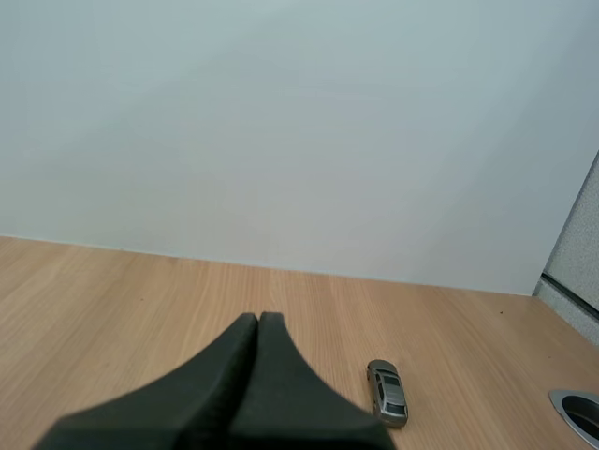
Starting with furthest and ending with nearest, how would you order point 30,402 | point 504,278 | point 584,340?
point 504,278 → point 584,340 → point 30,402

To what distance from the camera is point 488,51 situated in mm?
411

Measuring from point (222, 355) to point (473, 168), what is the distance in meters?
0.468

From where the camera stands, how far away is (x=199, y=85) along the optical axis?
40.7 cm

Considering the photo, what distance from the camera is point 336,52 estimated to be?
0.402 metres

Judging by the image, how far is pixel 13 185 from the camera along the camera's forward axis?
442 millimetres

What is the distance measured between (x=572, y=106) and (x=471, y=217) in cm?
17.8

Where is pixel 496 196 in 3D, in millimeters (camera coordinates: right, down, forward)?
(263, -44, 487)

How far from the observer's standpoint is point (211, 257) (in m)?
0.499

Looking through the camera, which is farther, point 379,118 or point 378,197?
point 378,197

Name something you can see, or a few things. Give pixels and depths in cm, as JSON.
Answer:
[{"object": "small grey toy car", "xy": [387, 392], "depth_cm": 30.4}]

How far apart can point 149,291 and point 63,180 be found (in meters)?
0.180

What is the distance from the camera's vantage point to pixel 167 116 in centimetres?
41.9

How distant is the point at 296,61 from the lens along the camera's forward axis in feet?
1.322

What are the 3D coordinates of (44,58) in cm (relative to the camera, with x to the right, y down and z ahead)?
(-27.7, -18.3, 38.6)

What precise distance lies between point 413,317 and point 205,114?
0.352 meters

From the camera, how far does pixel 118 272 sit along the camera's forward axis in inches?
17.23

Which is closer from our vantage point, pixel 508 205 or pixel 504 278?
pixel 508 205
